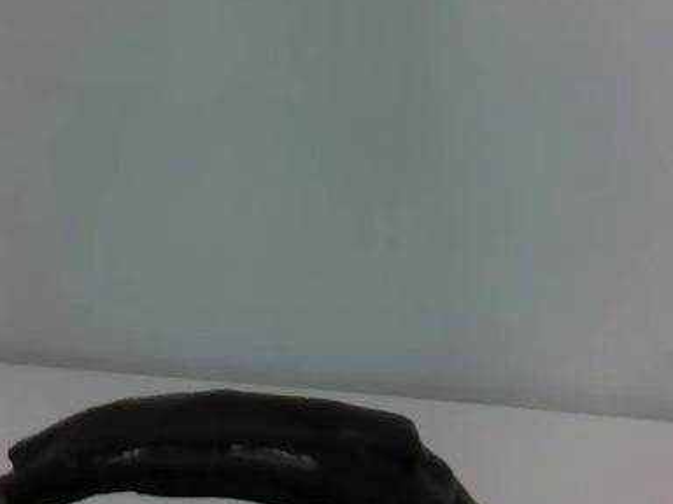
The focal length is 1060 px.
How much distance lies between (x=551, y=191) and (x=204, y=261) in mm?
158

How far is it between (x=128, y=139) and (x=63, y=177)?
0.04 meters

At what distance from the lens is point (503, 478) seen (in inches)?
15.91

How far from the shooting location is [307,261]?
0.46m

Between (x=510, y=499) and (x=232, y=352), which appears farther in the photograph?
(x=232, y=352)

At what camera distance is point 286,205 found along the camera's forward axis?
17.61 inches

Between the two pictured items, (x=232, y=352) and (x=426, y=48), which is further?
(x=232, y=352)

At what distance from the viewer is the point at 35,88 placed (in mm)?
462

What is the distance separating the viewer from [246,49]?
16.53 inches

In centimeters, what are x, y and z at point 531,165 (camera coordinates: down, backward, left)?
(-3.3, -40.3, -7.3)

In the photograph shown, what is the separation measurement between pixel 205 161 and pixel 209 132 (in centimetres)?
1.4

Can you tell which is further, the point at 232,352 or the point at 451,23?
the point at 232,352

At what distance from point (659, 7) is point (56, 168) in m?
0.27

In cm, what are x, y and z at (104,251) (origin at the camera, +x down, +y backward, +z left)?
(0.0, -49.1, 10.9)

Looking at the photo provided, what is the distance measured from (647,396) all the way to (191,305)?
198mm

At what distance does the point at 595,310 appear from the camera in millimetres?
423

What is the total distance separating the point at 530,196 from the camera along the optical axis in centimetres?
40.9

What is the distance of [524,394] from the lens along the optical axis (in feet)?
1.48

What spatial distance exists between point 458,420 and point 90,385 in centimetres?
17.8

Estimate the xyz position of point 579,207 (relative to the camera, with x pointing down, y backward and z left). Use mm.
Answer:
(-17, -405, -90)

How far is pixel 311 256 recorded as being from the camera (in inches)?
17.91
